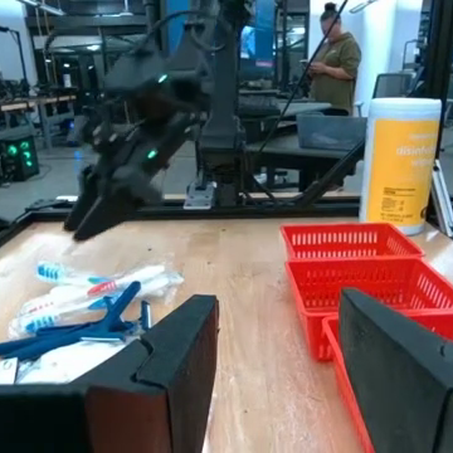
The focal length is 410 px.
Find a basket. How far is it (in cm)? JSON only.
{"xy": [324, 240], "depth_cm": 55.0}
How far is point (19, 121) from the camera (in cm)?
446.9
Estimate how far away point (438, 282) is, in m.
0.406
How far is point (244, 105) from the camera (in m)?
1.072
